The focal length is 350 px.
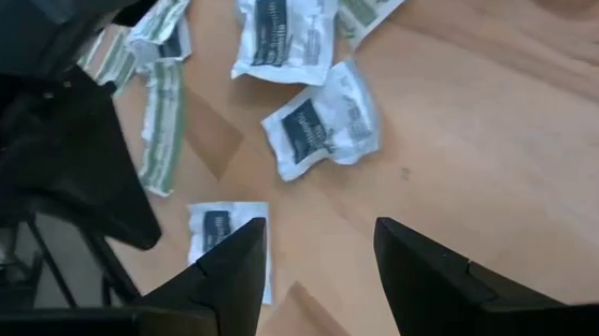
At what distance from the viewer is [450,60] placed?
0.451ft

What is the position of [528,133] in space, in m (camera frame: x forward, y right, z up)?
(0.123, 0.080, 0.012)

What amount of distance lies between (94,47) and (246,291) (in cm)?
27.8

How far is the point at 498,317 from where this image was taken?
5.3 cm

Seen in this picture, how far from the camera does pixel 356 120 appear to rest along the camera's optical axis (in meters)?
0.149

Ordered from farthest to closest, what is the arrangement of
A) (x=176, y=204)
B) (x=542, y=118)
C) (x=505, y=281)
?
(x=176, y=204), (x=542, y=118), (x=505, y=281)

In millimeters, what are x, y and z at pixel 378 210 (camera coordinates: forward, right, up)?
(149, 33, -18)

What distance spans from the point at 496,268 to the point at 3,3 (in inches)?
6.72

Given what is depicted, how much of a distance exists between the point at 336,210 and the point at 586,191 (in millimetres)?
90

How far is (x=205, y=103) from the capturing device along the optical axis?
20.6 centimetres

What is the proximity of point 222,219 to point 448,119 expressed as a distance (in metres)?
0.125

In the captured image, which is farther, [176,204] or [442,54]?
[176,204]

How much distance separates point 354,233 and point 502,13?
103 mm

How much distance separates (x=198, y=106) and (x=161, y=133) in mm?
34

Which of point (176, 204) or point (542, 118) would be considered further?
point (176, 204)

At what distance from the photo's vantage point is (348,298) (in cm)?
15.3

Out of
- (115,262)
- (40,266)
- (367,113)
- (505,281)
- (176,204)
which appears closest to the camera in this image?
(505,281)

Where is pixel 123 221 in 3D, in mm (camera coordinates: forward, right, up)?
(161, -83, -25)

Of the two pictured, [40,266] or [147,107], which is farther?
[40,266]

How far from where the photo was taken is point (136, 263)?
0.233 metres

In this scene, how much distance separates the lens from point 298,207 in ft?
0.554

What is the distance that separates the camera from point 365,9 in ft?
0.507

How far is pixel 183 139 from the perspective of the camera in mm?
215
